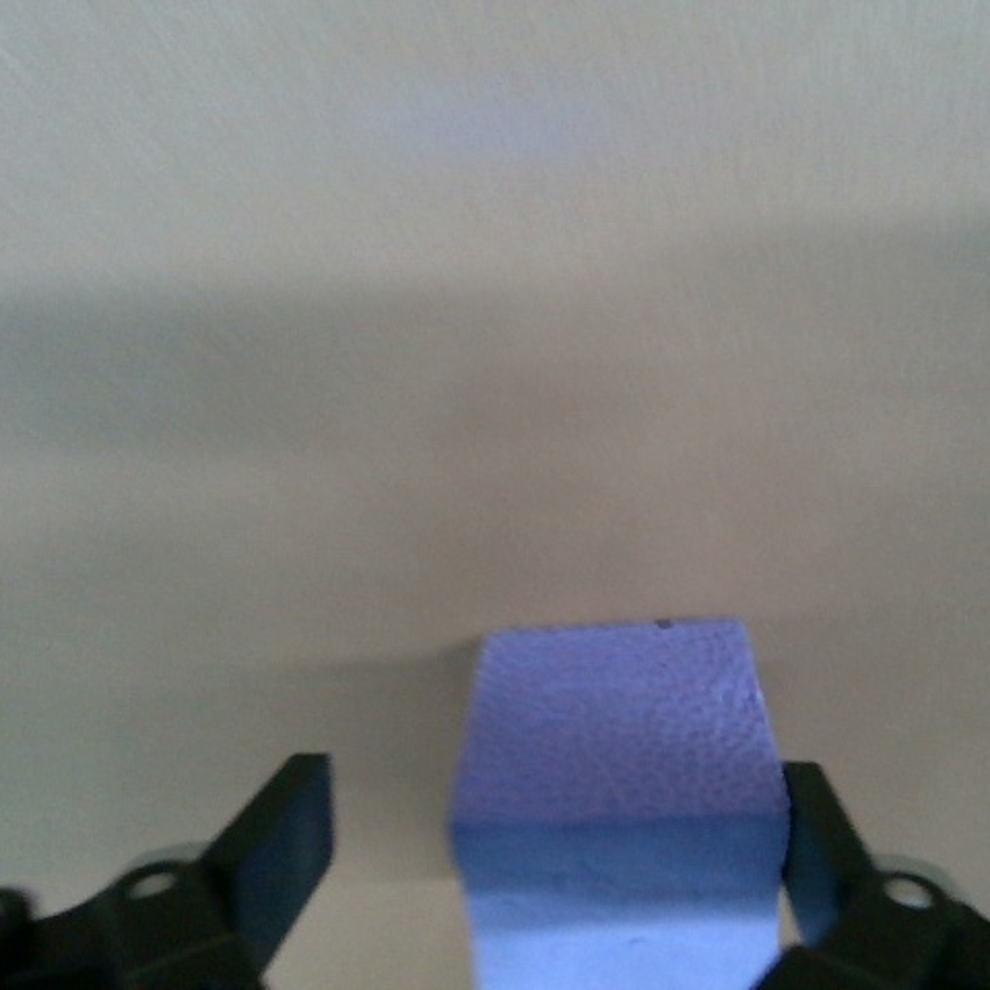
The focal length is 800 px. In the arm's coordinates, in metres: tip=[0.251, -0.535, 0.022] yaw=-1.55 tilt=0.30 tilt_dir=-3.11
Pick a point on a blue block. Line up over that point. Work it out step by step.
Blue block: at (621, 823)
Going straight down, the gripper lands at: (556, 806)
Error right in the picture ≈ 0.013 m
Error up in the picture ≈ 0.020 m, ignoring height (the point only appears below the landing spot because of the viewpoint)
Picture right, in the arm's axes = (cos(yaw), sin(yaw)) = (cos(-1.55), sin(-1.55)) = (0.021, -1.000)
Picture up, in the arm's axes = (-sin(yaw), cos(yaw)) = (1.000, 0.021)
Move = error right × picture right + error up × picture up = 0.013 × (0.021, -1.000) + 0.020 × (1.000, 0.021) = (0.020, -0.013) m
Goal = tip + move = (0.251, -0.535) + (0.020, -0.013) = (0.271, -0.548) m
Length of the move = √(0.020² + (-0.013)²) = 0.024 m
Lined up to begin with (within 0.02 m)? 0.024 ≥ 0.02, so no
